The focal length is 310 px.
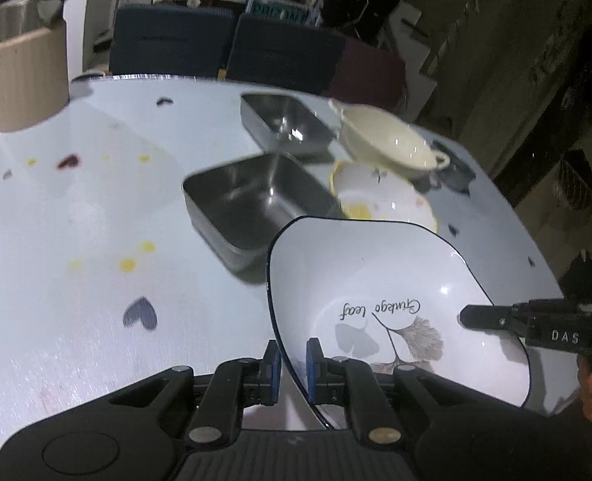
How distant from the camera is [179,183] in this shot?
1.036ft

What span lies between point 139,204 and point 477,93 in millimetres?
3104

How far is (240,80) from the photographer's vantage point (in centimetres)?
88.4

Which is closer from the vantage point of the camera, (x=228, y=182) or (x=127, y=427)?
(x=127, y=427)

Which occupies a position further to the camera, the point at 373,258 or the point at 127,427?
the point at 373,258

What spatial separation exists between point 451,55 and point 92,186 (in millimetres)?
2723

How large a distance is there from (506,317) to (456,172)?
1.298 feet

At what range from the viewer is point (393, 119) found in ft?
1.665

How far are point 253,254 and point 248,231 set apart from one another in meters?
0.071

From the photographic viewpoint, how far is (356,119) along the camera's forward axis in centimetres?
48.7

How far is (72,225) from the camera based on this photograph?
23.8 cm

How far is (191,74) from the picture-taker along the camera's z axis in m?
0.789

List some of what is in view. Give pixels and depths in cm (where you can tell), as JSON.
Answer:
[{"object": "steel lid", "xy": [20, 20]}, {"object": "cream two-handled bowl", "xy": [390, 145], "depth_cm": 51.7}, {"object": "table", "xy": [76, 231], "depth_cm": 23.6}]

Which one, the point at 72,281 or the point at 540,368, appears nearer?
the point at 72,281

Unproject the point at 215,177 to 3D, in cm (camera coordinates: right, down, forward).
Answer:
(-7.8, -6.2, 28.6)

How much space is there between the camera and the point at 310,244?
0.194m

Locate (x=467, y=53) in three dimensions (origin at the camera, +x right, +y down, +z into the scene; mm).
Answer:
(1473, -1696, 1981)

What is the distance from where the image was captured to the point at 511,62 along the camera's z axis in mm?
1843
